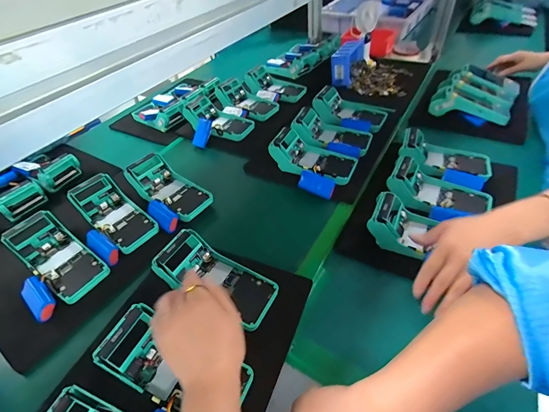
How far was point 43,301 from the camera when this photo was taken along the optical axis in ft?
1.421

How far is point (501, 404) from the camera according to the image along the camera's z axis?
0.331 m

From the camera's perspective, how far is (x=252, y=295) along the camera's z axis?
421 millimetres

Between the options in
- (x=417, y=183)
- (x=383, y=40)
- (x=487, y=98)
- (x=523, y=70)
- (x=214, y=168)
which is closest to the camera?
(x=417, y=183)

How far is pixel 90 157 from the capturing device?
0.759m

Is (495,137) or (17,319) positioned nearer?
(17,319)

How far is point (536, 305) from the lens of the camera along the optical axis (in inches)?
9.05

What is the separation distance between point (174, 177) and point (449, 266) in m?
0.511

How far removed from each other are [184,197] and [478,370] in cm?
50.2

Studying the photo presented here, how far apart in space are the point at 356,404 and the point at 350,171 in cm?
42.8

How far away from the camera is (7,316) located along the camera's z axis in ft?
1.478

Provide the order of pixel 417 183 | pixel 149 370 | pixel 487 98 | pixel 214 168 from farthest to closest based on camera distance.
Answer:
pixel 487 98, pixel 214 168, pixel 417 183, pixel 149 370

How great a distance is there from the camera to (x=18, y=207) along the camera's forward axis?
59.4 cm

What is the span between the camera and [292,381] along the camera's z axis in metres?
0.376

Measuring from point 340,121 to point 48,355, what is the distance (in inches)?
26.93

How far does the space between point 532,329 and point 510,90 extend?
789 mm

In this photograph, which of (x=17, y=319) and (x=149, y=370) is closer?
(x=149, y=370)

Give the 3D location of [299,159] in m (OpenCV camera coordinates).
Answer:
(0.053, -0.098, 0.643)

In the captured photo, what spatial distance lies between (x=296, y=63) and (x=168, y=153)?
47.1 centimetres

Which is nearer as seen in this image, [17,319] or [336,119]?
[17,319]

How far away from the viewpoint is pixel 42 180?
2.084ft

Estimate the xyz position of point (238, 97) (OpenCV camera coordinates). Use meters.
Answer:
(-0.099, -0.300, 0.839)

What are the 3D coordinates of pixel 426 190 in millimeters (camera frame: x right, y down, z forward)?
(290, -30, 578)
